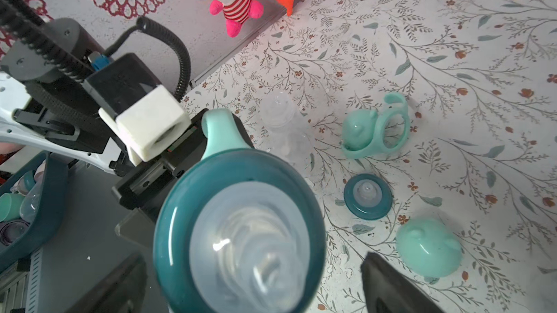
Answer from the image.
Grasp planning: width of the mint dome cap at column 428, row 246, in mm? Roughly 67 millimeters.
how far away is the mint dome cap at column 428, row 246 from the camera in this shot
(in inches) Roughly 10.7 inches.
